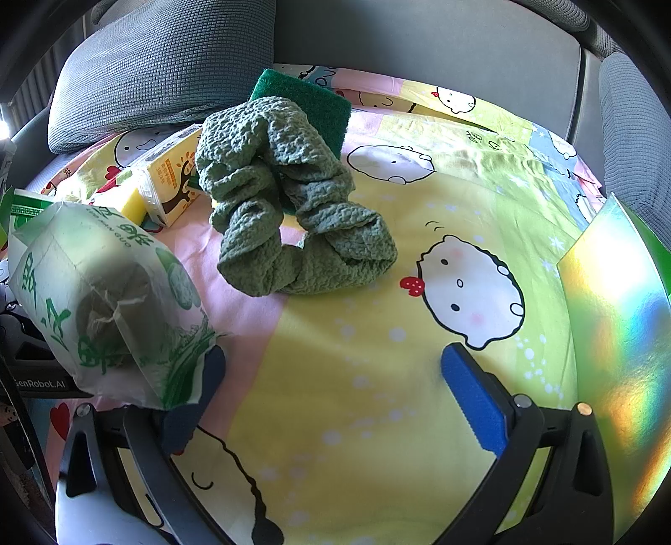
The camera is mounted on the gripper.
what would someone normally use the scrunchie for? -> It's normally used to tie back hair, like in a ponytail or bun.
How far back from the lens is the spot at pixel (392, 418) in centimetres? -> approx. 8.9 cm
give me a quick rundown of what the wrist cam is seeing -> A black two-finger gripper is open over a pastel cloth printed with white cartoon characters, with a crinkled wrapper with green print by the left finger. A fabric scrunchie lies in the middle with a scouring pad behind it, some small packaging sits to the left, and a shiny holographic box is on the right. Grey cushions or seating fill the background.
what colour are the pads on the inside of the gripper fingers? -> The pads on the gripper fingers are blue.
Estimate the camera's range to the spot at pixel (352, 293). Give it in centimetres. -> approx. 12.5 cm
